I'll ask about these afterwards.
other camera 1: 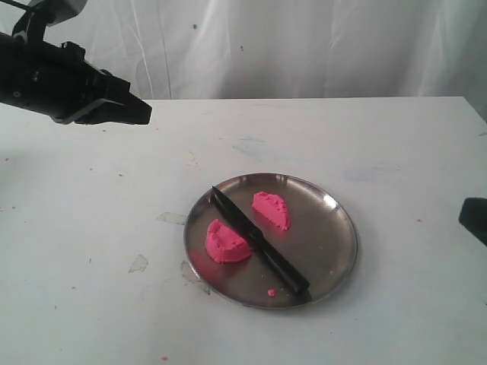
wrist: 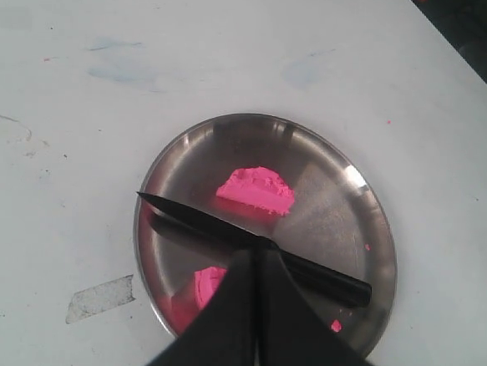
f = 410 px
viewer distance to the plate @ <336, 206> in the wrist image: 0.434 m
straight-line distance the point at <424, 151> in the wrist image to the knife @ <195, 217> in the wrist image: 0.322 m
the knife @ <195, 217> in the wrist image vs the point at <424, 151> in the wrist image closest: the knife @ <195, 217> in the wrist image
